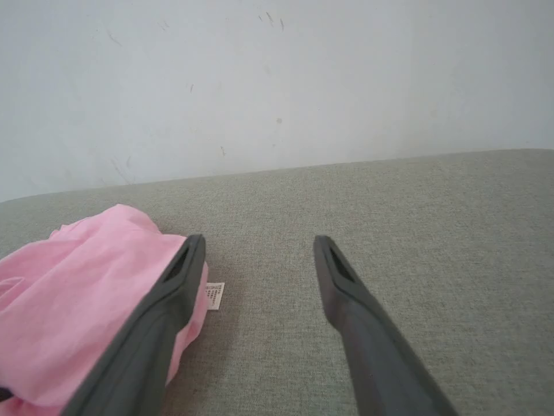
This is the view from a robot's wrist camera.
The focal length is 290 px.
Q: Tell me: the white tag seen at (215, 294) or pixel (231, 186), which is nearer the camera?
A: The white tag seen at (215, 294).
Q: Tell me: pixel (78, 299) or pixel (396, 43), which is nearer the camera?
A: Pixel (78, 299).
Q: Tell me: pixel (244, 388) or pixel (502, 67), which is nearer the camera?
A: Pixel (244, 388).
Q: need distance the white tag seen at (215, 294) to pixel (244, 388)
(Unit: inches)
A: 2.9 inches.
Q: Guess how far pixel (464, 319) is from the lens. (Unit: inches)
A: 7.5 inches.
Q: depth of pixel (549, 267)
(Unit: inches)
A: 8.6 inches.
